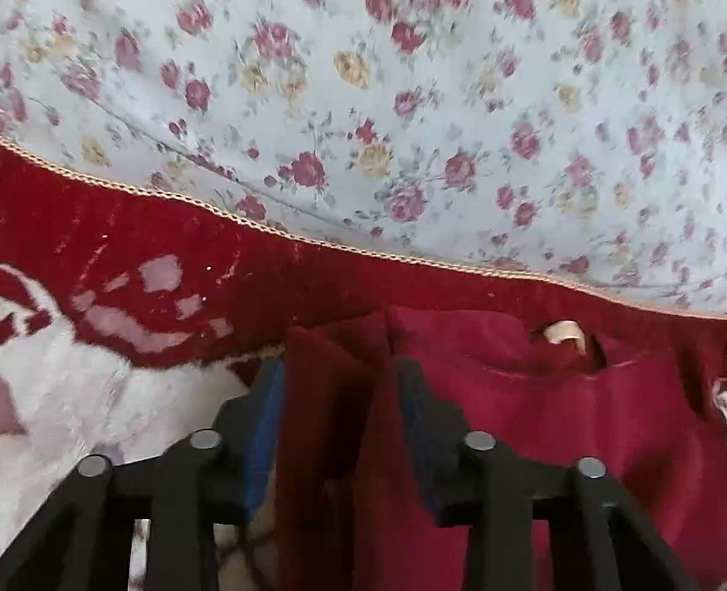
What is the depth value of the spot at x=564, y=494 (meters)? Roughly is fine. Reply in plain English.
The estimated depth of the spot at x=564, y=494 from the camera is 0.07 m.

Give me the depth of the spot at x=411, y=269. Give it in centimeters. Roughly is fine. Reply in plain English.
The spot at x=411, y=269 appears at a camera distance of 30 cm.

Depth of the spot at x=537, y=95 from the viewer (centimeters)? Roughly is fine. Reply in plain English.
Relative to the camera, the spot at x=537, y=95 sits at a depth of 24 cm.

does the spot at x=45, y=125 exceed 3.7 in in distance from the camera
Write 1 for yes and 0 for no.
1

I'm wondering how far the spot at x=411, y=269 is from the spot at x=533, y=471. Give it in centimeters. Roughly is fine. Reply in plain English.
The spot at x=533, y=471 and the spot at x=411, y=269 sit about 23 cm from each other.

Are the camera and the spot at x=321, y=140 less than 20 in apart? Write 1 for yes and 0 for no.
1

